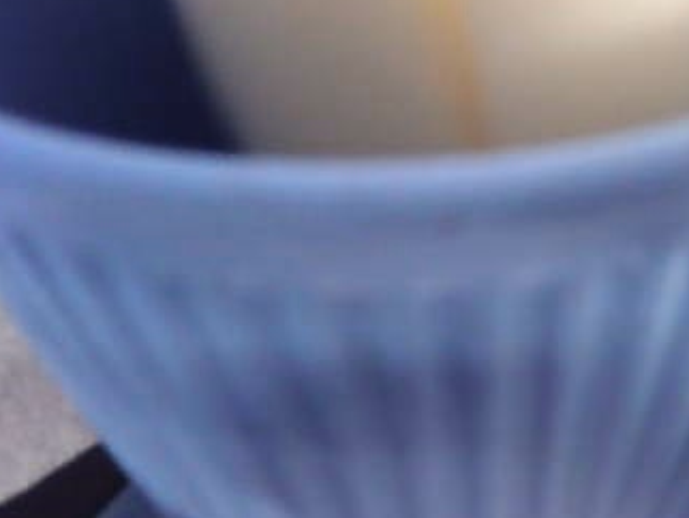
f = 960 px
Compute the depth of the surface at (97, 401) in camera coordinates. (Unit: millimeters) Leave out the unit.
73
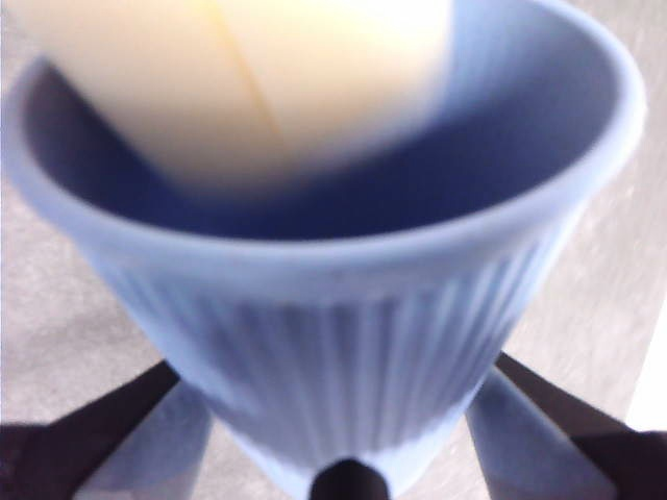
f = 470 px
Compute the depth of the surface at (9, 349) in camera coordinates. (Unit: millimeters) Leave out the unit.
163
